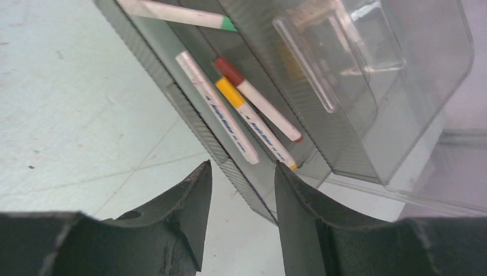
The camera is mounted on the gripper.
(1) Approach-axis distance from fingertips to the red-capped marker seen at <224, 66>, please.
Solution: 0.111m ahead.
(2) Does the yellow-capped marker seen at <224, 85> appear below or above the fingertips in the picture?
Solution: In the picture, the yellow-capped marker seen at <224, 85> is above the fingertips.
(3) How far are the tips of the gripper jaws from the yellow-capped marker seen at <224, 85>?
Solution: I'd put it at 0.103m.
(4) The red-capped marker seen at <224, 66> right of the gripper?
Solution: No
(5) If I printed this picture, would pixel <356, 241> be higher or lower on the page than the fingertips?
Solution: In the picture, pixel <356, 241> appears lower than the fingertips.
